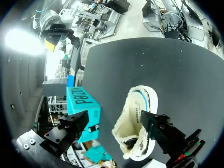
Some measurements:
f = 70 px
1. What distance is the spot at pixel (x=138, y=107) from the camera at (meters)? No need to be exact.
approximately 0.17 meters
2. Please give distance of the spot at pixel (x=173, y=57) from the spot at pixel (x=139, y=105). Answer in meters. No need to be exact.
approximately 0.16 meters
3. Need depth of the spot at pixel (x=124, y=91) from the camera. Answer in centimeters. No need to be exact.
approximately 27 centimeters
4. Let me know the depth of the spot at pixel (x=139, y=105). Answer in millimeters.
approximately 168 millimeters
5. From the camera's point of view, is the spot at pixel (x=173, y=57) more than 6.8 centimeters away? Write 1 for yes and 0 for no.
1
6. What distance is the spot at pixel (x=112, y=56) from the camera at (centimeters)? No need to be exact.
approximately 33 centimeters
